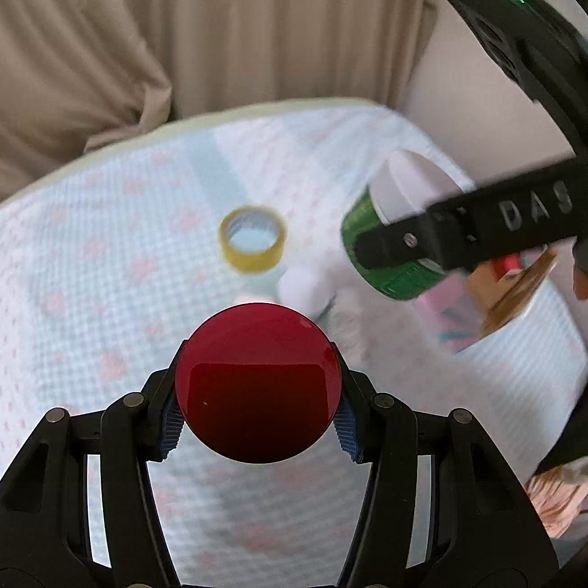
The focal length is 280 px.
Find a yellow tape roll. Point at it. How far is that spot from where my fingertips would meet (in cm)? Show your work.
Where the fingertips would meet: at (257, 353), depth ~ 13.1 cm
Yellow tape roll: at (263, 219), depth ~ 45.7 cm
Ahead = object depth - fingertip depth = 45.7 - 13.1 = 32.6 cm
Right of the fingertips ~ 0.9 cm
Down from the fingertips ~ -13.8 cm
Straight-line distance = sqrt(ahead**2 + right**2 + down**2) = sqrt(32.6**2 + 0.9**2 + (-13.8)**2) = 35.4 cm
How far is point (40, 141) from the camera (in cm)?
46.6
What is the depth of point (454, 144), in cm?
70.1
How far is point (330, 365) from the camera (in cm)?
8.6
